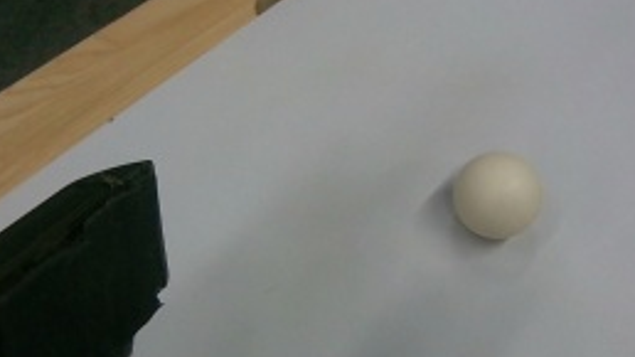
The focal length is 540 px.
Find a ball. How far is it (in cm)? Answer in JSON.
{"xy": [495, 195], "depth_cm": 23.1}
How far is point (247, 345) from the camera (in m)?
0.229
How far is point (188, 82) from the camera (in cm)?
31.7
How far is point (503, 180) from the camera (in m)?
0.232
